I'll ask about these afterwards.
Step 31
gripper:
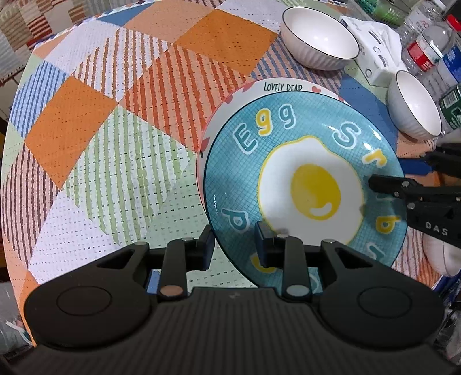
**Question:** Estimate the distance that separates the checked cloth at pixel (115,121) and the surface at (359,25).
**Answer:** 0.419 m

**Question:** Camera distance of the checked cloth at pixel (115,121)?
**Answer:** 0.219 m

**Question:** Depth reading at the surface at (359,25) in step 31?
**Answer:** 0.261 m

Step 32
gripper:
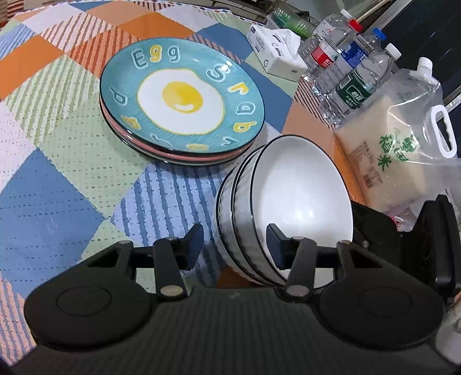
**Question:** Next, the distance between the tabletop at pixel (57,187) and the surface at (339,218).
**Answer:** 0.264 m

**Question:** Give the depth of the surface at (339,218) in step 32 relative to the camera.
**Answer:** 0.164 m

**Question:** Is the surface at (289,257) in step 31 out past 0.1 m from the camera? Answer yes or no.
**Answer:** No

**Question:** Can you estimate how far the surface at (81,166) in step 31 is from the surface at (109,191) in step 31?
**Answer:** 0.052 m

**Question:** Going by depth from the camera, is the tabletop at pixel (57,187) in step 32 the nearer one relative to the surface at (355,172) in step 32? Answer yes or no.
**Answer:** Yes

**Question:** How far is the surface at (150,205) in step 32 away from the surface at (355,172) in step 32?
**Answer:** 0.360 m

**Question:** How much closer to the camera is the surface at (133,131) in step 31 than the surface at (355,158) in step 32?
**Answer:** 0.138 m

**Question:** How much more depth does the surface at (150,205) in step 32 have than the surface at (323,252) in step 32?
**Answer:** 0.115 m

